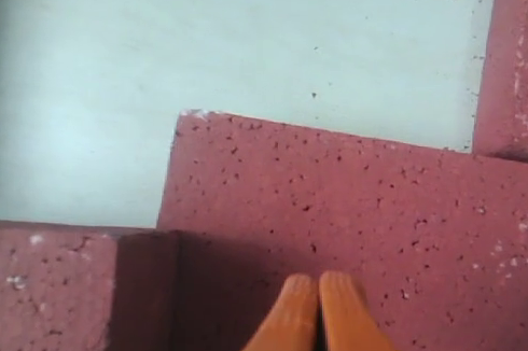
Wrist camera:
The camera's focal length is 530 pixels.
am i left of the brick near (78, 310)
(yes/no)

No

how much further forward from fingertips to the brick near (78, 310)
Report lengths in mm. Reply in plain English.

15 mm along the approach axis.

